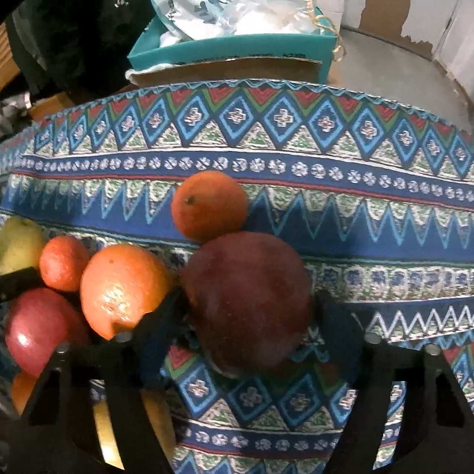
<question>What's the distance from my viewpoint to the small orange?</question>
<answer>12 cm.</answer>
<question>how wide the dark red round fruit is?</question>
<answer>6 cm.</answer>
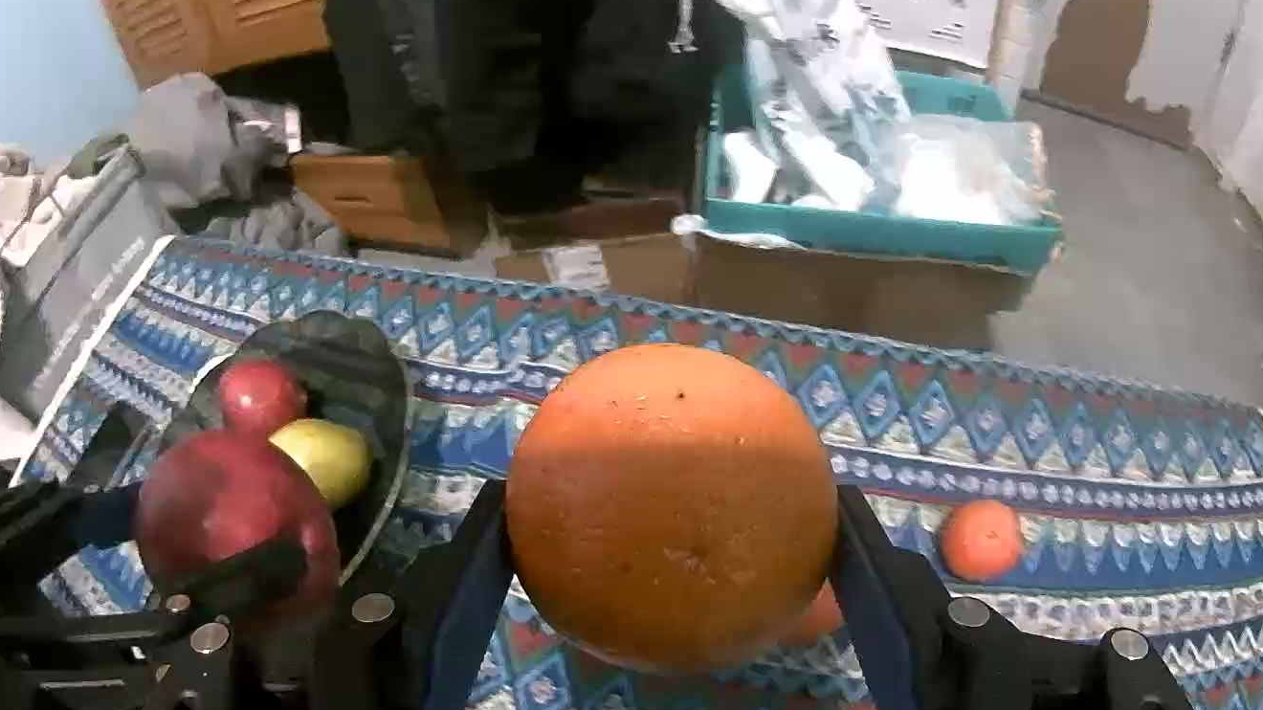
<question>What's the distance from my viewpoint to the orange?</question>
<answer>9 cm.</answer>
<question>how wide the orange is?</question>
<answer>6 cm.</answer>
